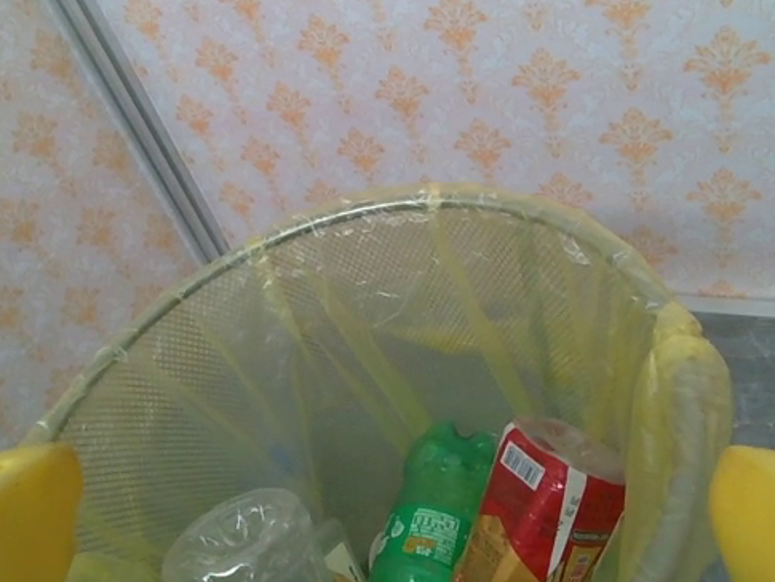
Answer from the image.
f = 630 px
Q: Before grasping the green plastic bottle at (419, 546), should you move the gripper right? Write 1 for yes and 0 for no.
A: 1
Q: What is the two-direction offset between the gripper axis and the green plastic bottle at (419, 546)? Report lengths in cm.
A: right: 1.2 centimeters / down: 22.7 centimeters
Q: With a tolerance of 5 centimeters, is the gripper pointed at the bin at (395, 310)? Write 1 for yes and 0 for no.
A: 0
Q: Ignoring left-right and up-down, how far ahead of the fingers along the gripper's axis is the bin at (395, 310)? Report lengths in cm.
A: 23.8 centimeters
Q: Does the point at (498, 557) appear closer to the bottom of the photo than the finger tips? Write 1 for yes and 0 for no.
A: 1
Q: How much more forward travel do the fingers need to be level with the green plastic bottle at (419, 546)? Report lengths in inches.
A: 6.5 inches
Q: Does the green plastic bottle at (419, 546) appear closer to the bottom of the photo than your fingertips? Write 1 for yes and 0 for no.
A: 1
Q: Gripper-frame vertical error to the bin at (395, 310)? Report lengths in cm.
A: down: 12.2 centimeters
